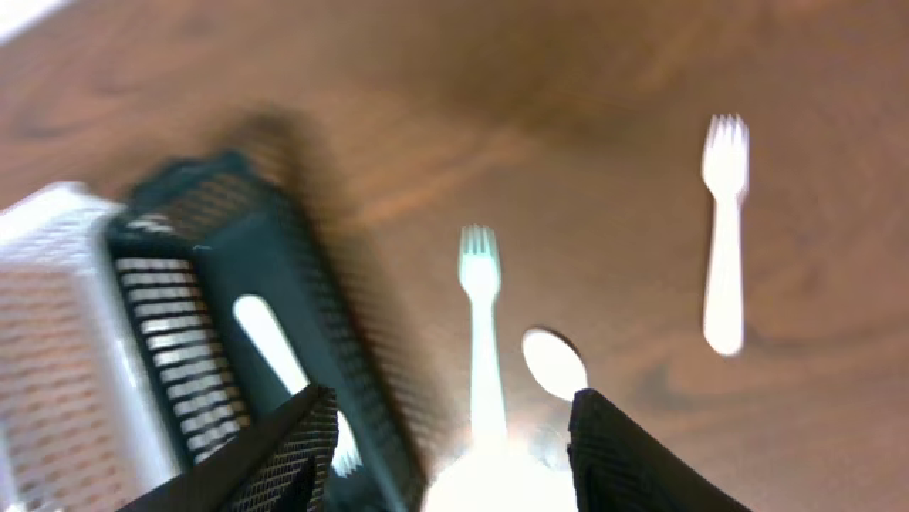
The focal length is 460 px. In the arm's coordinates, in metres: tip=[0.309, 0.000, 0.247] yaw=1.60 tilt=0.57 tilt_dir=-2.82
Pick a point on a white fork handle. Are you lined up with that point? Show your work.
White fork handle: at (725, 303)
Spot straight below the gripper: (513, 339)
Gap right in the image ≈ 0.148 m
Gap up in the image ≈ 0.027 m
Image right, in the arm's axes = (cos(yaw), sin(yaw)) = (cos(1.60), sin(1.60)) = (-0.029, 1.000)
Image up, in the arm's axes = (-sin(yaw), cos(yaw)) = (-1.000, -0.029)
Move = gap right × image right + gap up × image up = 0.148 × (-0.029, 1.000) + 0.027 × (-1.000, -0.029) = (-0.031, 0.147) m
New position = tip + move = (0.309, 0.000) + (-0.031, 0.147) = (0.278, 0.147) m
Distance to move = √((-0.031)² + 0.147²) = 0.150 m
Lined up (within 0.02 m)? 0.150 ≥ 0.02, so no
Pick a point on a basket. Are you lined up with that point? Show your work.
Basket: at (87, 455)
Spot straight below the gripper: (513, 339)
Gap right in the image ≈ -0.329 m
Gap up in the image ≈ -0.094 m
Image right, in the arm's axes = (cos(yaw), sin(yaw)) = (cos(1.60), sin(1.60)) = (-0.029, 1.000)
Image up, in the arm's axes = (-sin(yaw), cos(yaw)) = (-1.000, -0.029)
Move = gap right × image right + gap up × image up = -0.329 × (-0.029, 1.000) + (-0.094) × (-1.000, -0.029) = (0.104, -0.326) m
New position = tip + move = (0.309, 0.000) + (0.104, -0.326) = (0.413, -0.326) m
Distance to move = √(0.104² + (-0.326)²) = 0.342 m
Lined up (within 0.02 m)? 0.342 ≥ 0.02, so no
